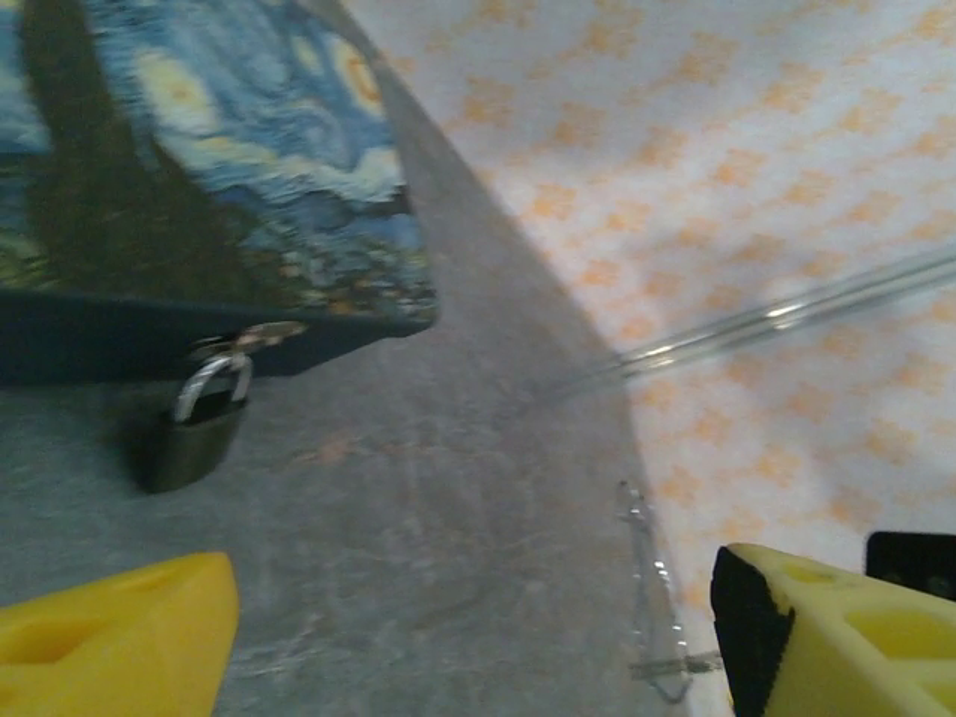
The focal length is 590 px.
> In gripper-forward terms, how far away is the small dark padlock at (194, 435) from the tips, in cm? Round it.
8 centimetres.
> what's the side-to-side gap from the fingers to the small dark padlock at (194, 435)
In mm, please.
Left by 88 millimetres.
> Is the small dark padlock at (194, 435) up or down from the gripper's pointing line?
Down.
